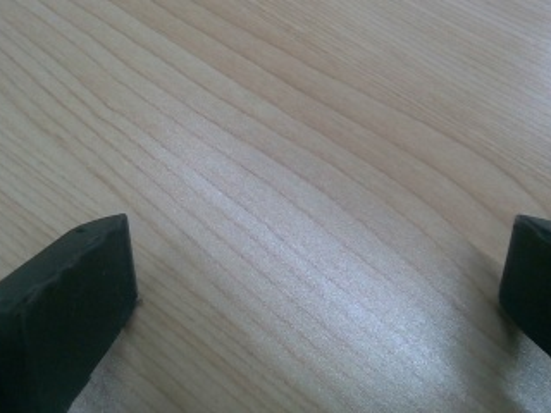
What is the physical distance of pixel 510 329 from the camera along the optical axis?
3.63 inches

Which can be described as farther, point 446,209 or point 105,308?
point 446,209

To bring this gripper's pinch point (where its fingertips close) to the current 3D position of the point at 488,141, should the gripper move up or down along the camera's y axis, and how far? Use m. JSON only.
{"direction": "up", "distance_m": 0.027}

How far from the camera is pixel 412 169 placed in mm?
113

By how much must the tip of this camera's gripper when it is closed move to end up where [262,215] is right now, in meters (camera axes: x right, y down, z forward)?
(-0.015, -0.004, -0.005)

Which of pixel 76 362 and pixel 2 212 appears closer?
pixel 76 362

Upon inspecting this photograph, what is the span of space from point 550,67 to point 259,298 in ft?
0.426

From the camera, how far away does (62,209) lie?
0.360 ft

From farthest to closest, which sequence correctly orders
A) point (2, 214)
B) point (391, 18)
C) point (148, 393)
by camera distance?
point (391, 18), point (2, 214), point (148, 393)

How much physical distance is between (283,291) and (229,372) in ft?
0.077

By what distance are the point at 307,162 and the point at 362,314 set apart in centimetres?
4.7

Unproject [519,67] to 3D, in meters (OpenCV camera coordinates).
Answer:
(0.087, -0.049, 0.130)

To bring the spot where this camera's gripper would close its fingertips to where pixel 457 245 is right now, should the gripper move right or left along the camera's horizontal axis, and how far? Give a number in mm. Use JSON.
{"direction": "right", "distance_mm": 39}

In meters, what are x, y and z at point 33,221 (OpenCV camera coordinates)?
(-0.069, 0.004, 0.109)

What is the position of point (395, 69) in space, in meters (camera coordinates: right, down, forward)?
(0.042, -0.048, 0.131)

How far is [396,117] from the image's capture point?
4.79 inches

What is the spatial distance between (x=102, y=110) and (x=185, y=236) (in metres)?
0.055

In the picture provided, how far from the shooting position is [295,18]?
144 millimetres

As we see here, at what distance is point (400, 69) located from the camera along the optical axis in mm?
131

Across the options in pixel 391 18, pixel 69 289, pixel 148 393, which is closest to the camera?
pixel 69 289

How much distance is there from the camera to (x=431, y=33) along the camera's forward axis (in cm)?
13.9

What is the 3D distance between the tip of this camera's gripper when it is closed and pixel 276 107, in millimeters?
43

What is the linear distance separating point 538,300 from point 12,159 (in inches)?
5.74

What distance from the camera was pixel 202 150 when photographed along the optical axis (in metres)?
0.118

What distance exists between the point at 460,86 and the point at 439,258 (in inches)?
2.53

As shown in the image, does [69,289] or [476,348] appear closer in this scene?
[69,289]

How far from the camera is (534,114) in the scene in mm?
121
